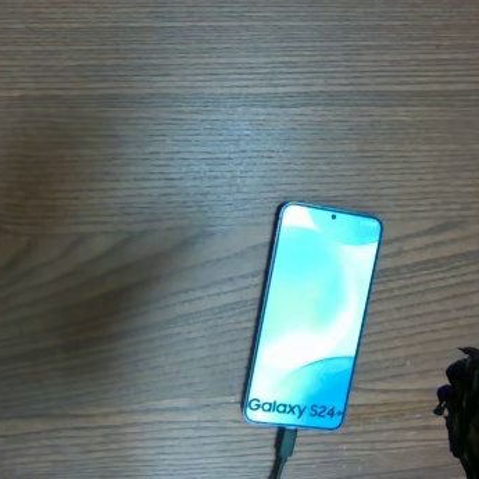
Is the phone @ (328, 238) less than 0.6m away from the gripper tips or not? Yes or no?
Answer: Yes.
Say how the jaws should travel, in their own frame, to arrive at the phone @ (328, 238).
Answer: 0.086m right, 0.069m down, 0.205m forward.
